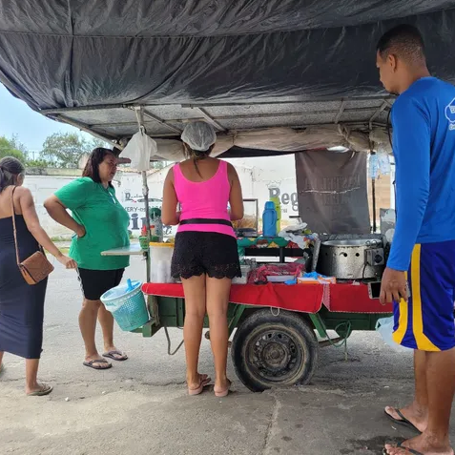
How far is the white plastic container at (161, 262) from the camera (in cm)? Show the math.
Edge pixels: (161, 242), (161, 283)
Actual span ~ 33.9 cm
Apparent span = 283 - 242 = 41 px
Focal length ~ 440 px
Distance from the camera = focal length * actual span / apparent span = 440 * 33.9 / 41 = 363.8 cm
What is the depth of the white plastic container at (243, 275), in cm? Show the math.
Edge pixels: (244, 264), (238, 284)
Actual span ~ 16.5 cm
Apparent span = sqrt((244 - 238)**2 + (284 - 264)**2) = 21 px
Distance from the camera = focal length * actual span / apparent span = 440 * 16.5 / 21 = 345.7 cm
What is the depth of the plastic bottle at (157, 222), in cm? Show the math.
Edge pixels: (155, 207), (158, 241)
Actual span ~ 32.2 cm
Apparent span = sqrt((158 - 155)**2 + (241 - 207)**2) = 34 px
Distance from the camera = focal length * actual span / apparent span = 440 * 32.2 / 34 = 416.7 cm
